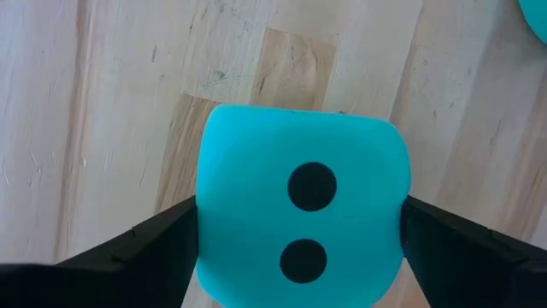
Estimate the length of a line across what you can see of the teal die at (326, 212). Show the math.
True size ≈ 7.0 cm
Endpoints: (197, 204), (399, 217)
Apparent size = sqrt((399 - 197)^2 + (217 - 204)^2) = 202 px
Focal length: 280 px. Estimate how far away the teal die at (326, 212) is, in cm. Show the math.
Distance from the camera = focal length * true size / apparent size = 280 * 7.0 / 202 = 9.7 cm
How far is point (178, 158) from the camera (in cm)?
16.6
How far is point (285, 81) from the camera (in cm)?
16.2
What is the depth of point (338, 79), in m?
0.163
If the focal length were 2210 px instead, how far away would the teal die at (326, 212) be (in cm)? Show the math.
Distance from the camera = focal length * true size / apparent size = 2210 * 7.0 / 202 = 76.6 cm
